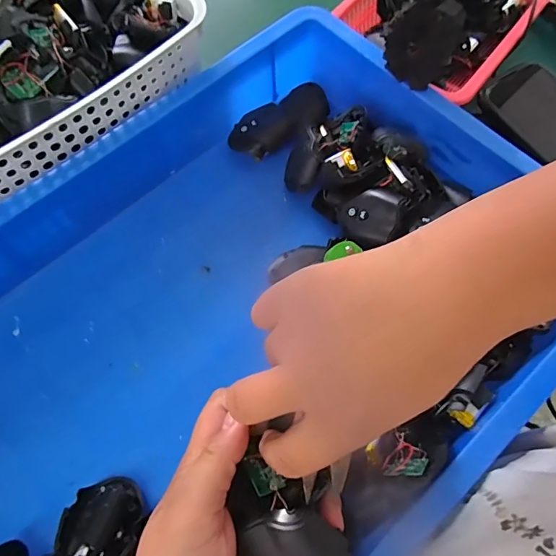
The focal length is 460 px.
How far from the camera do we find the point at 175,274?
0.420m

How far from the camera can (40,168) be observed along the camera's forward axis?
374mm

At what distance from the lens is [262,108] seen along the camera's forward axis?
456mm

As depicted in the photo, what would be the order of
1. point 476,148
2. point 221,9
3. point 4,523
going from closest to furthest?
point 4,523 < point 476,148 < point 221,9

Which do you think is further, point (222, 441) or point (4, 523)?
point (4, 523)

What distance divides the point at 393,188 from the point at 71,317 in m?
0.300

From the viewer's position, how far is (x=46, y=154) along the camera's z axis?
0.371 m

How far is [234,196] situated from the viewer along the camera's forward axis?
0.446 meters

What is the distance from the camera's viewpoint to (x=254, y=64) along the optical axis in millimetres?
434

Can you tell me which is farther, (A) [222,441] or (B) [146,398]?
(B) [146,398]

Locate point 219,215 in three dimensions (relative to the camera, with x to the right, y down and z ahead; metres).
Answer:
(-0.056, -0.060, 0.441)

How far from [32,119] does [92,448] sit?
0.270m

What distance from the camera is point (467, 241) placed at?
0.206 metres

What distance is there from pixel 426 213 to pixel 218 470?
10.92 inches

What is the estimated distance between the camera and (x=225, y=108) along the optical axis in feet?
1.441

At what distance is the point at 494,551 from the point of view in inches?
9.49

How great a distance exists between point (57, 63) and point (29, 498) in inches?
13.72

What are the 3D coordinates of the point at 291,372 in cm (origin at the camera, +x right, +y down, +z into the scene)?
(0.6, 4.0, 19.4)

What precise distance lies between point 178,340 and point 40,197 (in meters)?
0.161

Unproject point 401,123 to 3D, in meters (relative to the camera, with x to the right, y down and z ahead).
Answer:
(0.117, -0.147, 0.438)

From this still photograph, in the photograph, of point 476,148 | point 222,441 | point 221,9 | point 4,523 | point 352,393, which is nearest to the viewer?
point 352,393

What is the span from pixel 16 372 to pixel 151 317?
0.383ft
